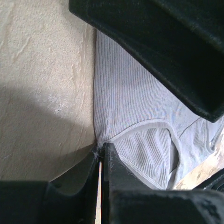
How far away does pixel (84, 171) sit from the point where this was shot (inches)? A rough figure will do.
4 inches
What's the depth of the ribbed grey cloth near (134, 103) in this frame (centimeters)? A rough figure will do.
16 centimeters
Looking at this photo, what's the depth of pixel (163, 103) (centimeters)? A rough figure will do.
19 centimeters
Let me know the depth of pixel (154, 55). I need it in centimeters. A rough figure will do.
8 centimeters
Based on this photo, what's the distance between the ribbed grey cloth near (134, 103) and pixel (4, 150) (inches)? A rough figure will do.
4 inches
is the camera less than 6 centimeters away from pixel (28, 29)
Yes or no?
no
